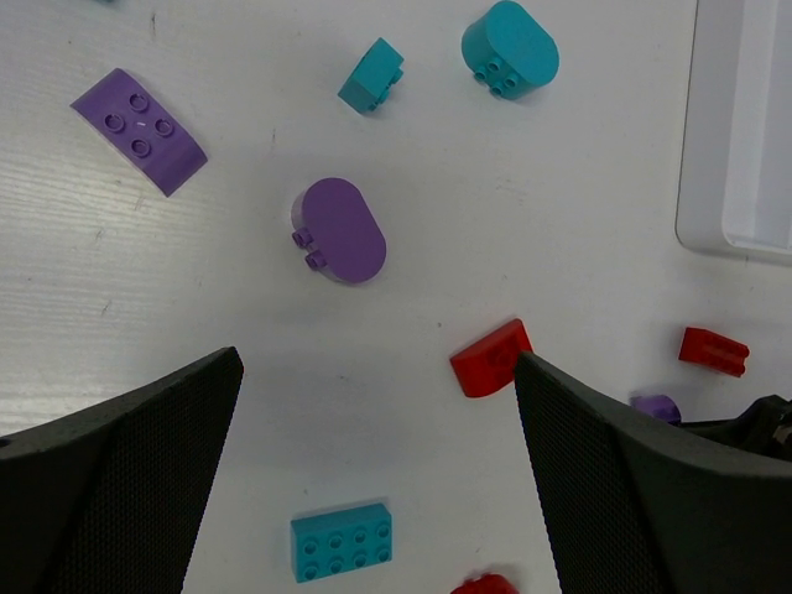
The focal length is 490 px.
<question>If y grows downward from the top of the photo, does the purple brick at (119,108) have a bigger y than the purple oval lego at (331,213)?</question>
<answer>no</answer>
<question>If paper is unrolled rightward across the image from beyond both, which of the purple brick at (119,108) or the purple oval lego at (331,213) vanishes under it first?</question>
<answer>the purple brick</answer>
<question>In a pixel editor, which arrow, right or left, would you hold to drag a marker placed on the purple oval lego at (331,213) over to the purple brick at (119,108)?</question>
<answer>left</answer>
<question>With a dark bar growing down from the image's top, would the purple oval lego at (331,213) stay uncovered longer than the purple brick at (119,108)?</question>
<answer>yes</answer>
